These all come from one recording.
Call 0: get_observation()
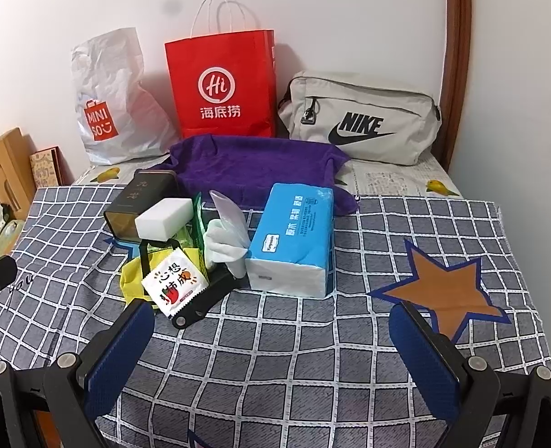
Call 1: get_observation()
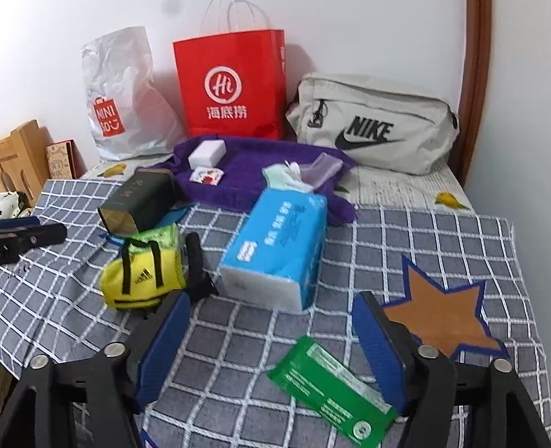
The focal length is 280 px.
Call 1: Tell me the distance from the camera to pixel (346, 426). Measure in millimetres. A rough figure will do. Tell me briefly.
The depth of pixel (346, 426) is 192 millimetres.

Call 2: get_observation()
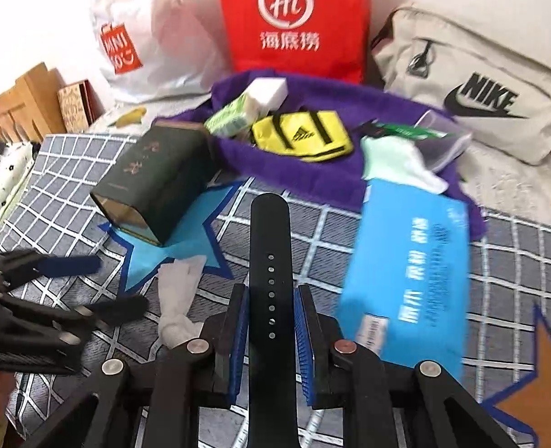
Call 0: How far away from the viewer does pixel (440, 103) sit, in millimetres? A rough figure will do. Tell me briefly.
Looking through the camera, pixel (440, 103) is about 649 millimetres away.

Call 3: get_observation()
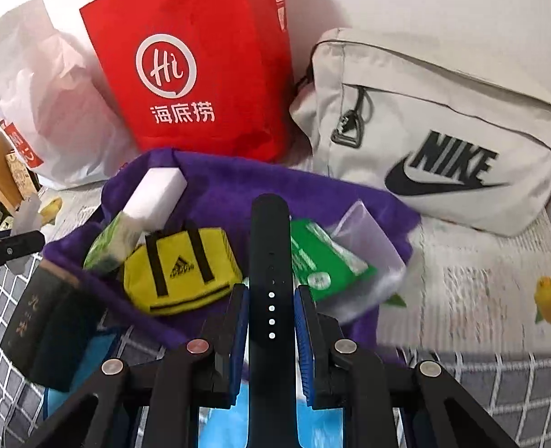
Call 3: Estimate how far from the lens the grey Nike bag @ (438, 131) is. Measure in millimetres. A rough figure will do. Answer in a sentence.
The grey Nike bag @ (438, 131) lies at roughly 223 millimetres from the camera.

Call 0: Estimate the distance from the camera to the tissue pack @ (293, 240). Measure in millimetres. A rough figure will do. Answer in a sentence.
Judging by eye, the tissue pack @ (293, 240) is 309 millimetres from the camera.

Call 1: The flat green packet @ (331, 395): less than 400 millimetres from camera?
Yes.

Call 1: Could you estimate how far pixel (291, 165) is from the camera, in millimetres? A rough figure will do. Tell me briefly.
Pixel (291, 165) is at a depth of 476 millimetres.

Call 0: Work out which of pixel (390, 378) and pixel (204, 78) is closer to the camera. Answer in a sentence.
Between pixel (390, 378) and pixel (204, 78), the lens is nearest to pixel (390, 378).

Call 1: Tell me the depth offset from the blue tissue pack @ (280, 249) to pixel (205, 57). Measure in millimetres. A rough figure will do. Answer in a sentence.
The depth of pixel (205, 57) exceeds that of the blue tissue pack @ (280, 249) by 220 millimetres.

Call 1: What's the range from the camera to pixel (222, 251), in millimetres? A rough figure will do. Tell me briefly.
Pixel (222, 251) sits 375 millimetres from the camera.

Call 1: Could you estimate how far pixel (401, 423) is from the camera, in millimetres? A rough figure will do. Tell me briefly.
Pixel (401, 423) sits 188 millimetres from the camera.

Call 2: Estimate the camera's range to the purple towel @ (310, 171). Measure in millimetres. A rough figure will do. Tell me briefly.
The purple towel @ (310, 171) is at a depth of 254 millimetres.

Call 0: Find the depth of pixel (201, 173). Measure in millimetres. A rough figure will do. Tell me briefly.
Pixel (201, 173) has a depth from the camera of 538 millimetres.

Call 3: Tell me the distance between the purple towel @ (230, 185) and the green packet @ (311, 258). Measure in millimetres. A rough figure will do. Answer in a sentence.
The Euclidean distance from the purple towel @ (230, 185) to the green packet @ (311, 258) measures 157 millimetres.

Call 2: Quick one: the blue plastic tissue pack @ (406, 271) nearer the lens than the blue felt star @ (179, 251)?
Yes.

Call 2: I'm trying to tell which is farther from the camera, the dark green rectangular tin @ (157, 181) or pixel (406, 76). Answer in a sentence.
Depth comparison of the dark green rectangular tin @ (157, 181) and pixel (406, 76): the farther is pixel (406, 76).

